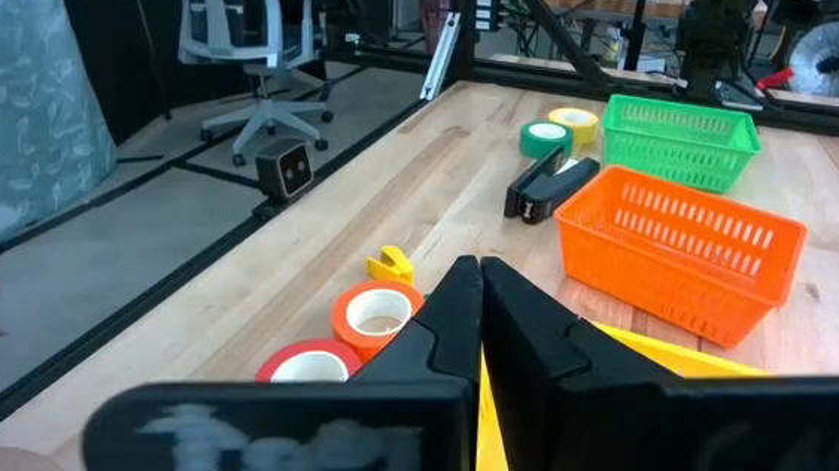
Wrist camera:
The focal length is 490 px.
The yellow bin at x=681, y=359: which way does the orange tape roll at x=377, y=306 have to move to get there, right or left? right
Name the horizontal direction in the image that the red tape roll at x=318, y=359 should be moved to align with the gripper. right
